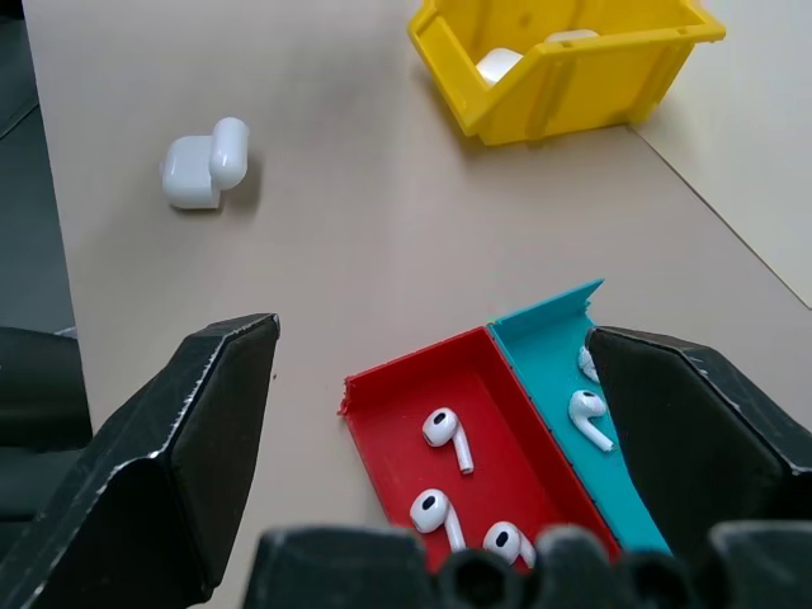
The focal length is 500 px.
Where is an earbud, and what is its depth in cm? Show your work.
Location: (440, 428)
Edge pixels: (429, 415), (471, 457)
Span in the image = √((471 - 429)² + (457 - 415)²) = 59 px
Actual span ≈ 2.6 cm
Distance from the camera = focal length × actual span / span in the image = 500 × 2.6 / 59 = 22.0 cm
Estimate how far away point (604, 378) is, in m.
0.10
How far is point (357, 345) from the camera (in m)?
0.25
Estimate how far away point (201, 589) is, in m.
0.07
